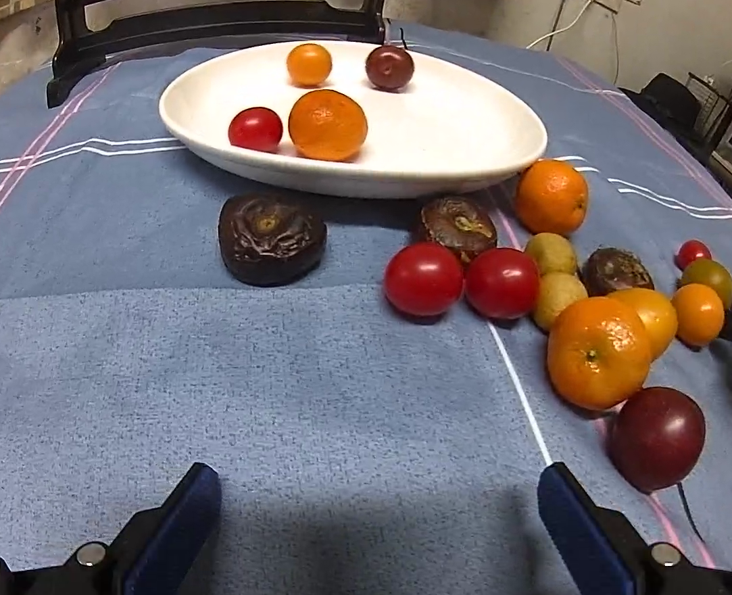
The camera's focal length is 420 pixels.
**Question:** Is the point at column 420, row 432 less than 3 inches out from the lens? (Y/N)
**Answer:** N

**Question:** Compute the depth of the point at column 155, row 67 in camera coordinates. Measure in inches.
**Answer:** I'd estimate 13.5 inches.

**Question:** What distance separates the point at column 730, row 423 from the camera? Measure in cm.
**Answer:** 15.1 centimetres or so.

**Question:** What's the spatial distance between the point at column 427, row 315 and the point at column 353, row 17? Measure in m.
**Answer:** Approximately 0.395 metres.

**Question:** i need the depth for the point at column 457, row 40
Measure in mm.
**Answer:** Roughly 552 millimetres.

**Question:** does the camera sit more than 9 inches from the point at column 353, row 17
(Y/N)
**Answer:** Y

